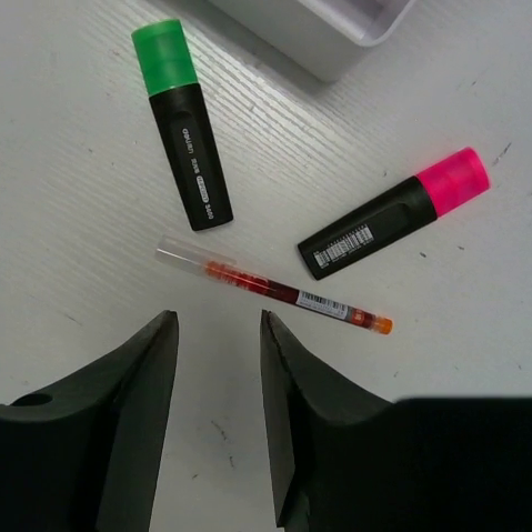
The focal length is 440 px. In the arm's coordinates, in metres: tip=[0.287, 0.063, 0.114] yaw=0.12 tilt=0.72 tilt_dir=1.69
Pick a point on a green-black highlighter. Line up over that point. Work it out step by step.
Green-black highlighter: pixel (161, 43)
Going straight down, the gripper lands at: (225, 272)
Error right in the image ≈ -0.033 m
Error up in the image ≈ 0.118 m
Image right, in the arm's axes = (cos(yaw), sin(yaw)) = (cos(0.12), sin(0.12)) = (0.993, 0.120)
Image up, in the arm's axes = (-sin(yaw), cos(yaw)) = (-0.120, 0.993)
Move = error right × image right + error up × image up = -0.033 × (0.993, 0.120) + 0.118 × (-0.120, 0.993) = (-0.047, 0.113) m
New position = tip + move = (0.287, 0.063) + (-0.047, 0.113) = (0.240, 0.176) m
Length of the move = √((-0.047)² + 0.113²) = 0.122 m
Already lined up (within 0.02 m)? 0.122 ≥ 0.02, so no
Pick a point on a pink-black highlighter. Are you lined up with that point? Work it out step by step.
Pink-black highlighter: pixel (438, 190)
Going straight down, the gripper lands at: (225, 272)
Error right in the image ≈ 0.112 m
Error up in the image ≈ 0.048 m
Image right, in the arm's axes = (cos(yaw), sin(yaw)) = (cos(0.12), sin(0.12)) = (0.993, 0.120)
Image up, in the arm's axes = (-sin(yaw), cos(yaw)) = (-0.120, 0.993)
Move = error right × image right + error up × image up = 0.112 × (0.993, 0.120) + 0.048 × (-0.120, 0.993) = (0.105, 0.061) m
New position = tip + move = (0.287, 0.063) + (0.105, 0.061) = (0.392, 0.124) m
Length of the move = √(0.105² + 0.061²) = 0.121 m
Lined up (within 0.02 m)? 0.121 ≥ 0.02, so no
